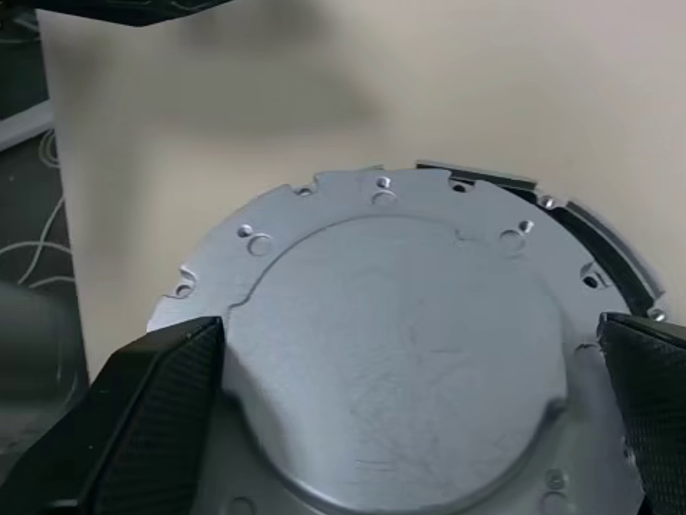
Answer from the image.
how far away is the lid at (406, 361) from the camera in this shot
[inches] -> Approx. 3.6 inches
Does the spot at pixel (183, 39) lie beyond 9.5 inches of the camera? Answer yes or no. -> No
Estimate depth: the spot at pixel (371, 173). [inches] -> Approx. 4.5 inches
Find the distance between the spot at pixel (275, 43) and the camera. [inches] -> Approx. 7.2 inches
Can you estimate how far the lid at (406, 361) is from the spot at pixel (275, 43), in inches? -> Approx. 5.1 inches
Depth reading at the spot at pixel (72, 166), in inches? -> Approx. 6.6 inches
